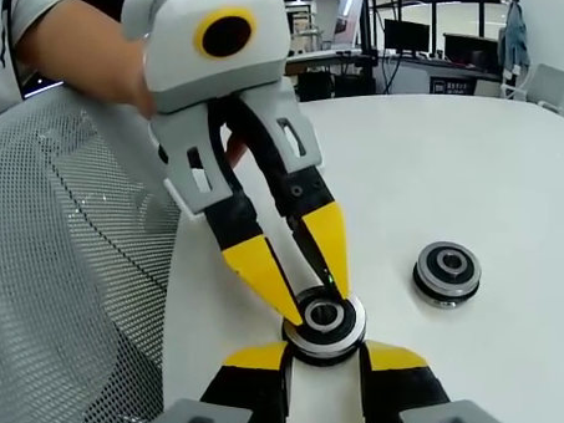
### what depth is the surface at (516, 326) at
9.9 centimeters

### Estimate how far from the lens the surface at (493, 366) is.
8.7 centimeters

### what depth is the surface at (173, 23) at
7.9 centimeters

